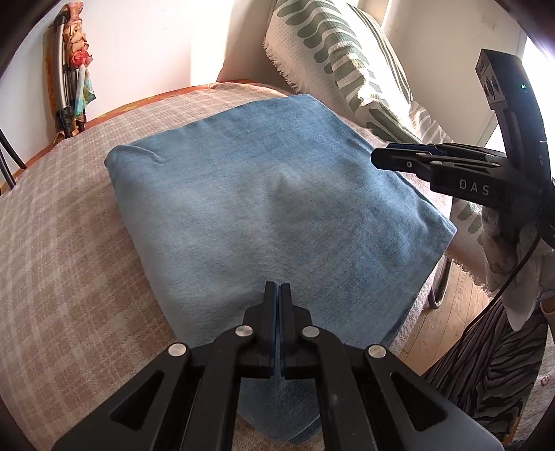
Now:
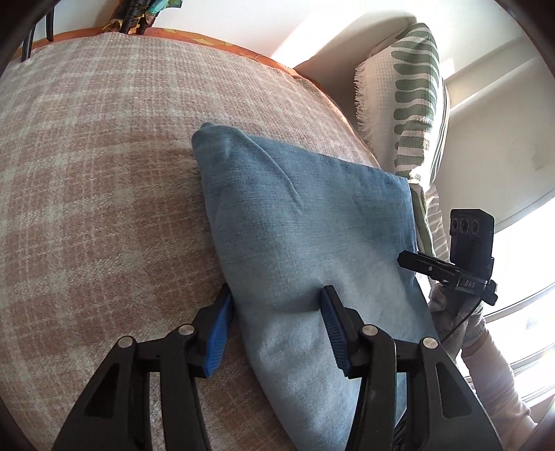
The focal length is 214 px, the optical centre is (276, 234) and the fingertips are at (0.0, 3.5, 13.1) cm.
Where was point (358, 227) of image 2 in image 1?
[240, 149]
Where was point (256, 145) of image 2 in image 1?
[131, 146]
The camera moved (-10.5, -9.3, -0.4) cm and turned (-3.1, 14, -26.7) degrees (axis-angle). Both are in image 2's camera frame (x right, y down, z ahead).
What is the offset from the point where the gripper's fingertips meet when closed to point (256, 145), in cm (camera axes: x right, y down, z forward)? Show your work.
Same point in image 1: (131, 146)
Lens distortion: too large to triangulate
Depth by eye ~ 11.9 cm
Right of the camera ~ -1.2 cm
Down from the camera ~ -5.2 cm
Offset = (right, down, depth) - fingertips = (-1.2, -5.2, 11.9) - (0.0, 3.5, 13.1) = (-1.2, -8.7, -1.2) cm
Would the fingertips close on that exact spot? no
